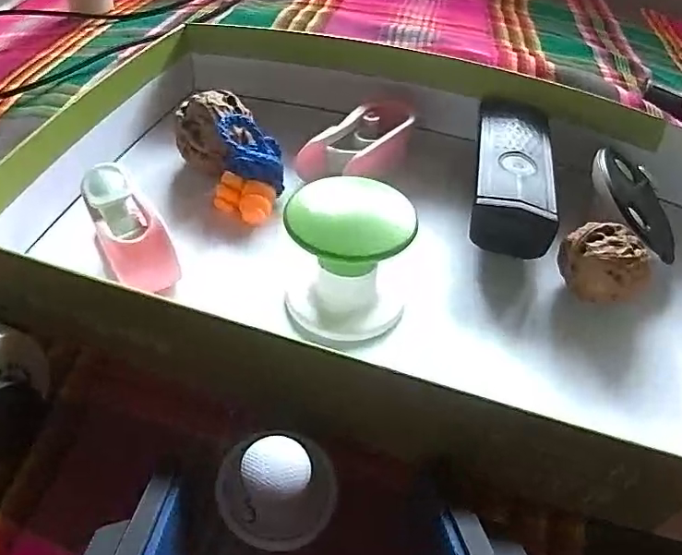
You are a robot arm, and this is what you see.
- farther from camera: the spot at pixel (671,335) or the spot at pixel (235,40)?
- Of the spot at pixel (671,335) and the spot at pixel (235,40), the one with the larger depth is the spot at pixel (235,40).
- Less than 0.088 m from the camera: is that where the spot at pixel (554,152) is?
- no
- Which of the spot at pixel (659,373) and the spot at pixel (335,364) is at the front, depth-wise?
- Checking the spot at pixel (659,373) against the spot at pixel (335,364), the one with less depth is the spot at pixel (335,364).
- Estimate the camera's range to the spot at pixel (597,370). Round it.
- The camera is separated from the spot at pixel (597,370) by 0.15 m.
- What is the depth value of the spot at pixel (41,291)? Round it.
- By my estimate, the spot at pixel (41,291) is 0.13 m from the camera.
